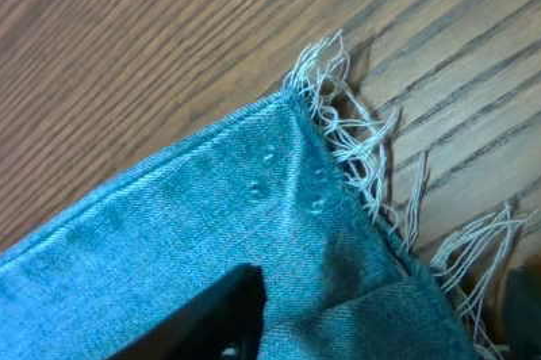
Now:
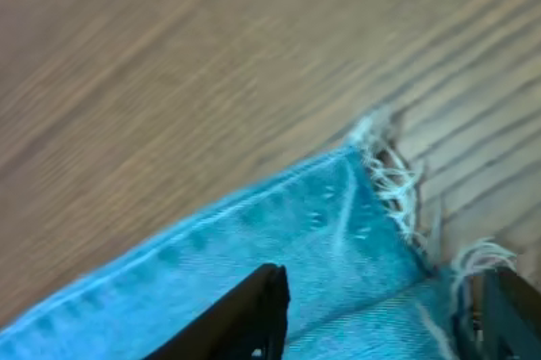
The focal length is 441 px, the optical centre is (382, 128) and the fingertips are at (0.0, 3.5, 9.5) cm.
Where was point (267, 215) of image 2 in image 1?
[193, 184]
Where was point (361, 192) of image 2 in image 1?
[311, 152]
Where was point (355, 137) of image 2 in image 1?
[298, 76]
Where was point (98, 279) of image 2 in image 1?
[2, 265]
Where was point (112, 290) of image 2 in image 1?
[22, 278]
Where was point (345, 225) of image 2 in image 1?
[293, 196]
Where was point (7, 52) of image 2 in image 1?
out of view
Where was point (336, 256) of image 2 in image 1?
[282, 237]
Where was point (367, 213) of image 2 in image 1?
[320, 179]
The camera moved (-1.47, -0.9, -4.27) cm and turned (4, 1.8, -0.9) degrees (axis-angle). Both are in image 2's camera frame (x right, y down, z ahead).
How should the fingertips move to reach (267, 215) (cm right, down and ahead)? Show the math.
Match in image 1: (193, 184)
Lens distortion: small
Corrected for the turn = (193, 184) rotated by (-4, -1.8, 0.9) degrees = (173, 213)
Disparity in x = 173 - 267 = -94 px
Pixels from centre = 173 - 382 = -209 px
Depth = (focal length * move right - pixels from centre * move ahead) / disparity = (441 * (-1.47) - (-209) * (-4.27)) / (-94) = (-648.27 - 892.43) / (-94) = -1540.7 / (-94) = 16.4 cm
Right of the camera = (x - centre x) * depth / focal length = (267 - 382) * 16.4 / 441 = -4.3 cm
Down from the camera = (y - centre y) * depth / focal length = (215 - 128) * 16.4 / 441 = 3.2 cm
Offset = (right, down, depth) - fingertips = (-4.3, 3.2, 16.4) - (0.0, 3.5, 9.5) = (-4.3, -0.3, 6.9) cm
Between the fingers? no
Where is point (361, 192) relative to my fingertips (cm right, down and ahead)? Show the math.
Match in image 1: (311, 152)
Lens distortion: small
Corrected for the turn = (311, 152) rotated by (-4, -1.8, 0.9) degrees = (296, 182)
Disparity in x = 296 - 361 = -65 px
Pixels from centre = 296 - 382 = -86 px
Depth = (focal length * move right - pixels from centre * move ahead) / disparity = (441 * (-1.47) - (-86) * (-4.27)) / (-65) = (-648.27 - 367.22) / (-65) = -1015.49 / (-65) = 15.6 cm
Right of the camera = (x - centre x) * depth / focal length = (361 - 382) * 15.6 / 441 = -0.7 cm
Down from the camera = (y - centre y) * depth / focal length = (192 - 128) * 15.6 / 441 = 2.3 cm
Offset = (right, down, depth) - fingertips = (-0.7, 2.3, 15.6) - (0.0, 3.5, 9.5) = (-0.7, -1.2, 6.1) cm
Between the fingers? no
